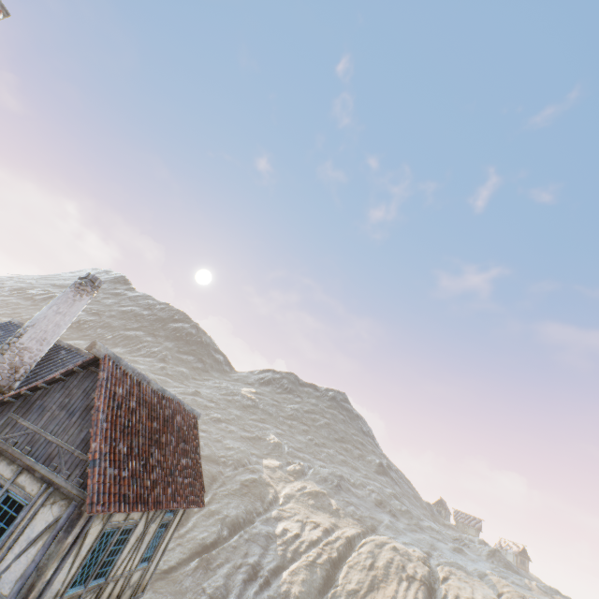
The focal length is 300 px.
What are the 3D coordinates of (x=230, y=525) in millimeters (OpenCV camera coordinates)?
(-7695, 25282, 33500)

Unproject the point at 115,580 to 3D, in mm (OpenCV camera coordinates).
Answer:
(-5344, 8173, 8703)

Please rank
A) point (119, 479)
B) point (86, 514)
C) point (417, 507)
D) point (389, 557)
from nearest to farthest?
point (86, 514) < point (119, 479) < point (389, 557) < point (417, 507)

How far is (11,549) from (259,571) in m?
30.7

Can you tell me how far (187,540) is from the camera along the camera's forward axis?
2930 centimetres

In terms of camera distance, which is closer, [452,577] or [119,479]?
[119,479]

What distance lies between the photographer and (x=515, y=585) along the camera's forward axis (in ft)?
141

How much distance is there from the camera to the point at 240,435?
201 feet

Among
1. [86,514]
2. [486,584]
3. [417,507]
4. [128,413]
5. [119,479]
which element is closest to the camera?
[86,514]

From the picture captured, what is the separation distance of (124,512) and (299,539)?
1428 inches

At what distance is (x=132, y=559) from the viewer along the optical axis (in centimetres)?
922

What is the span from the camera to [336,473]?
195 ft

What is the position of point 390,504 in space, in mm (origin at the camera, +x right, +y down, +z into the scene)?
(18376, 41182, 60312)

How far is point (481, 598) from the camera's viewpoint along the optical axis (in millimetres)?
32875

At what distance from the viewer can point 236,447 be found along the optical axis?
54.3m

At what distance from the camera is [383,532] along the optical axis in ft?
147

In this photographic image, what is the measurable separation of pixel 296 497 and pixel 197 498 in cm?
4066

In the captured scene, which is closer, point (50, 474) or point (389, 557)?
point (50, 474)

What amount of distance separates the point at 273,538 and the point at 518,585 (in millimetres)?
38888

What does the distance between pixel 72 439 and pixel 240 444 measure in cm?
5512

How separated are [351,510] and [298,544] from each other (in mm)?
16970

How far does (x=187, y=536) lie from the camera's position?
2984 centimetres

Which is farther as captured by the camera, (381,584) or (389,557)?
(389,557)
